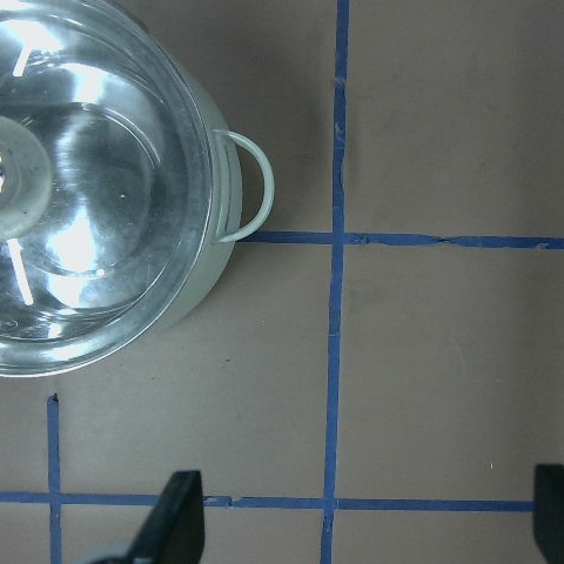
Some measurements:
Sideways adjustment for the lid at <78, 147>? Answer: 18.3 cm to the left.
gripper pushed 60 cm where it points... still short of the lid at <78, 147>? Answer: No.
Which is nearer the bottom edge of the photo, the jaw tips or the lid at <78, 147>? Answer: The jaw tips.
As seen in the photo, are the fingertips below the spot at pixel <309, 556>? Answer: No.
